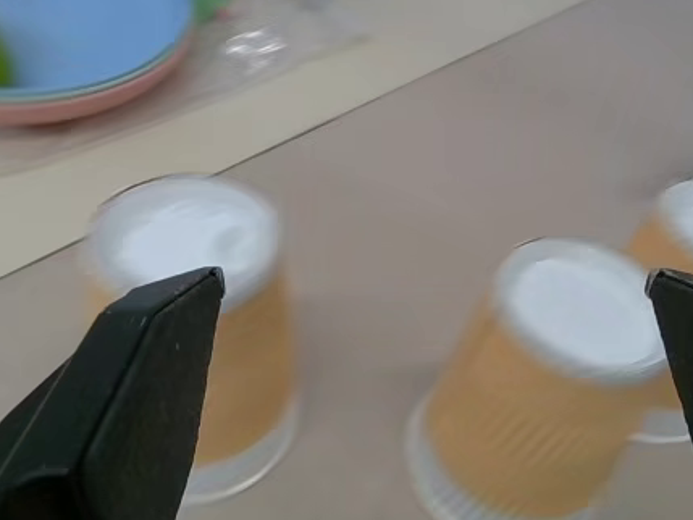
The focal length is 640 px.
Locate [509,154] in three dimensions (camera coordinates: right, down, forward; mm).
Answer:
(101, -66, 392)

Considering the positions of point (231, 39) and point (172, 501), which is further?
point (231, 39)

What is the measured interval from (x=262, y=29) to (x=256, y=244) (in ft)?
1.032

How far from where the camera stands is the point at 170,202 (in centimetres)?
18.6

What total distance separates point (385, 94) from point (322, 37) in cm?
7.5

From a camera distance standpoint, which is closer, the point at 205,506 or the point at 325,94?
the point at 205,506

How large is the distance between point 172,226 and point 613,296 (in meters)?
0.129

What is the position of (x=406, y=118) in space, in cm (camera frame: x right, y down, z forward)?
(3.8, -9.1, 40.8)

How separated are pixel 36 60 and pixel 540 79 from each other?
1.115ft

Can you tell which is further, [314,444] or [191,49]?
[191,49]

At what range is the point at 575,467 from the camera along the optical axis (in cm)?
19.5

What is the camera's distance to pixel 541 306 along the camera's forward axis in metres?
0.181

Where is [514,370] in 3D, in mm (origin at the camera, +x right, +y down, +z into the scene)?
(49, 32, 183)

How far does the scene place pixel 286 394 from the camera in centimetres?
22.8

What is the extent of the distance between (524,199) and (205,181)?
21.8cm

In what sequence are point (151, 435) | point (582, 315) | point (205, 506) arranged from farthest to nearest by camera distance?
point (205, 506)
point (582, 315)
point (151, 435)

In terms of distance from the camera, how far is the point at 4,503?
57 millimetres

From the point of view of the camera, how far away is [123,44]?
0.386m

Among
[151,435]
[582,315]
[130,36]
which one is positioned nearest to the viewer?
[151,435]

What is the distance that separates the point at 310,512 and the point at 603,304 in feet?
0.389

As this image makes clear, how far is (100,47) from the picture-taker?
382 mm

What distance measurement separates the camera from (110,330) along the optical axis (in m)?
0.076

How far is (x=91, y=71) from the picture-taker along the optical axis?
0.368m
